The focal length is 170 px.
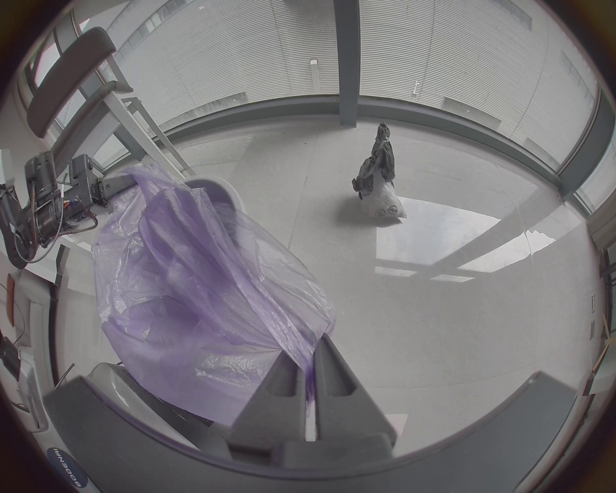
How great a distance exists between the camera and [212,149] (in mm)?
631

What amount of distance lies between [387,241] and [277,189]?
326mm

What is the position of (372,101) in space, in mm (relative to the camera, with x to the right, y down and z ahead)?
(263, -579, 506)

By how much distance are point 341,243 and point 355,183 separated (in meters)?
0.139

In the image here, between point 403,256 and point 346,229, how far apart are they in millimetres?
145

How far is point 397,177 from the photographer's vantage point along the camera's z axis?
420 millimetres

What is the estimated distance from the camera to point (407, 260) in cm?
33.7

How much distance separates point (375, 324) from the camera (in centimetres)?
30.2

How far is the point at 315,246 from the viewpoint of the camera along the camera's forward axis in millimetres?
383

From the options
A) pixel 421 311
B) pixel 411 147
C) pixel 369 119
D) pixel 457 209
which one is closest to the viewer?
pixel 421 311

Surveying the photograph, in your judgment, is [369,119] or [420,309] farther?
[369,119]

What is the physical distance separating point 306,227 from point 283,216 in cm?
7.3

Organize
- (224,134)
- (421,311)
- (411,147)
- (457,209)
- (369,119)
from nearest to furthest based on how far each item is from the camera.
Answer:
(421,311) → (457,209) → (411,147) → (369,119) → (224,134)

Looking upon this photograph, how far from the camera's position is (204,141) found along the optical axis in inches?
27.02

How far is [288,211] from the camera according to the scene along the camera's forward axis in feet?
1.411

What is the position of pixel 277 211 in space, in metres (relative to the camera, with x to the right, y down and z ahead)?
(-0.079, -0.095, 0.436)

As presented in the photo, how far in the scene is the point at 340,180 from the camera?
1.453 ft

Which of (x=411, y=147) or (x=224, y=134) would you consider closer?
(x=411, y=147)

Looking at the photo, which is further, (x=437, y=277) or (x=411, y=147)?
(x=411, y=147)

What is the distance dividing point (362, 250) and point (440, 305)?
0.215 metres

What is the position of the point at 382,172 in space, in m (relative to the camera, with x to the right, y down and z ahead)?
(0.151, -0.147, 0.297)

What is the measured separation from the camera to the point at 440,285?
30.3 centimetres

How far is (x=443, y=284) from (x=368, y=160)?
31.8 centimetres
